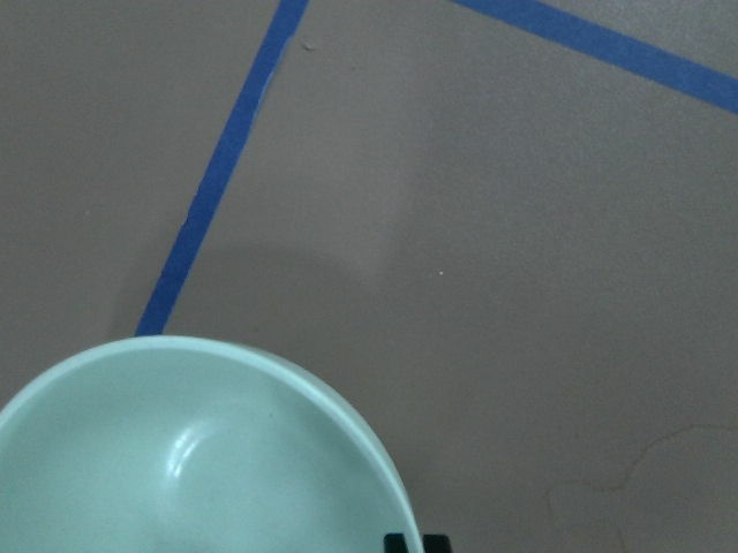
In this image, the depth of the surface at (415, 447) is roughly 187 millimetres.
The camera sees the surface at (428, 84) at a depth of 183 millimetres.
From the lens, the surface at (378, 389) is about 189 millimetres away.
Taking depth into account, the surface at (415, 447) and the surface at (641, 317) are 88 millimetres apart.
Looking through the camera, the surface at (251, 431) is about 188 millimetres away.
